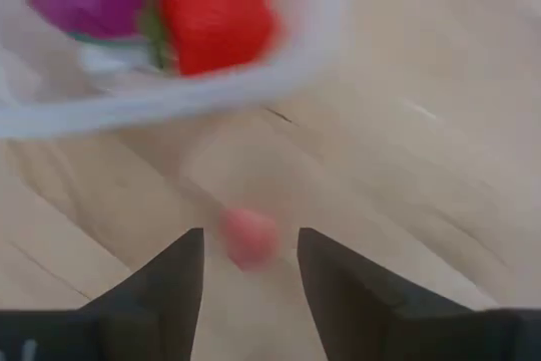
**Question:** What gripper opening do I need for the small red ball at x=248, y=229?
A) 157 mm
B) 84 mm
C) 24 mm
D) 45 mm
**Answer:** C

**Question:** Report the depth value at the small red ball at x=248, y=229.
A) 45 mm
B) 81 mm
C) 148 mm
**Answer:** C

